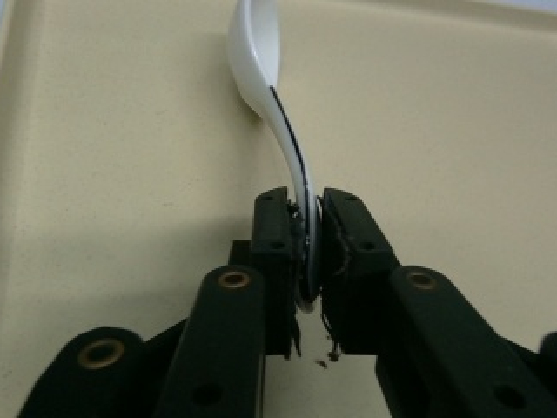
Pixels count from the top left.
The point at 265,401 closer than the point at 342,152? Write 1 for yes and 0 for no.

1

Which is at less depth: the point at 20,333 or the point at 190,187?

The point at 20,333

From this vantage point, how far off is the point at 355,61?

Approx. 0.201 m

